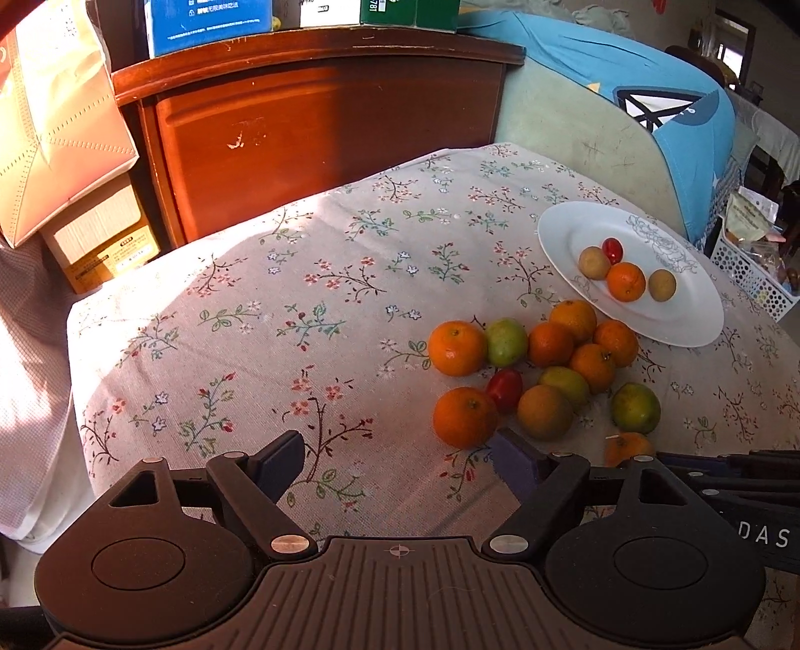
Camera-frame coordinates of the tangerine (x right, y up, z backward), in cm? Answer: [2.9, -3.4, -17.0]
